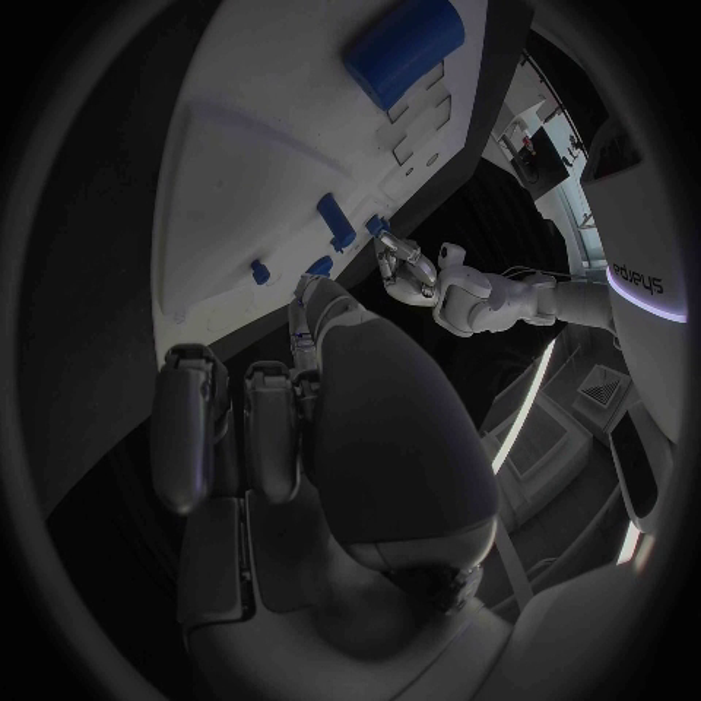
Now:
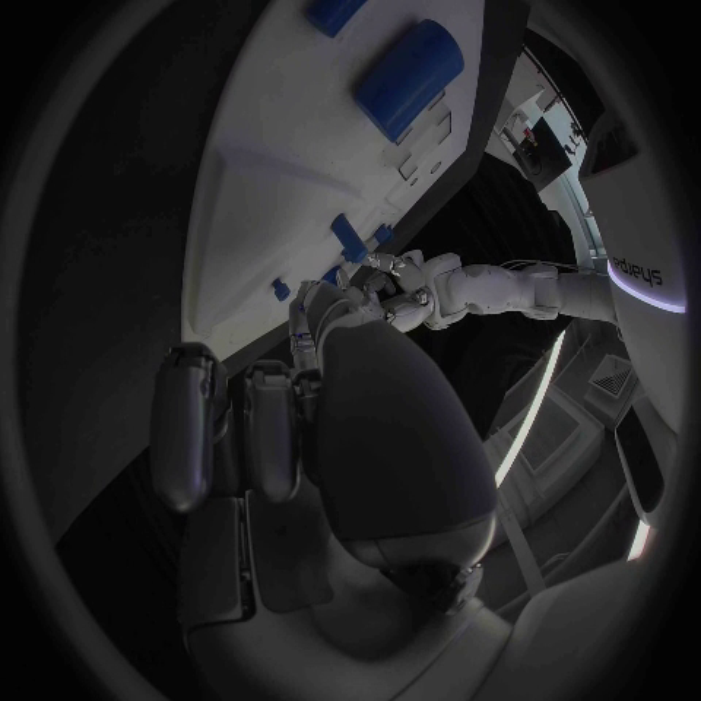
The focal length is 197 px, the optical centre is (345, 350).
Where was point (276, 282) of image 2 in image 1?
[255, 263]
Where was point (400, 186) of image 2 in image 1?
[395, 173]
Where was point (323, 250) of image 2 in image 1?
[310, 235]
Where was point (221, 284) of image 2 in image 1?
[190, 258]
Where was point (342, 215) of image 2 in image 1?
[330, 195]
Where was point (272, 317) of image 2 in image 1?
[255, 305]
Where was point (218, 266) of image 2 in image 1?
[186, 237]
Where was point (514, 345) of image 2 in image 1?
[505, 350]
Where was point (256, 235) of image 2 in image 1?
[229, 205]
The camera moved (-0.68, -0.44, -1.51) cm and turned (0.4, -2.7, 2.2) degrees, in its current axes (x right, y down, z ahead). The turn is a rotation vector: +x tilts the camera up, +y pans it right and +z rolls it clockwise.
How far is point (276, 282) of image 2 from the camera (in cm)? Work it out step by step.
Match in image 1: (255, 263)
Lens distortion: too large to triangulate
Estimated depth ≈ 15.8 cm
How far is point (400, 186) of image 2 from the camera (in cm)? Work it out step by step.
Match in image 1: (395, 173)
Lens distortion: too large to triangulate
Estimated depth ≈ 21.7 cm
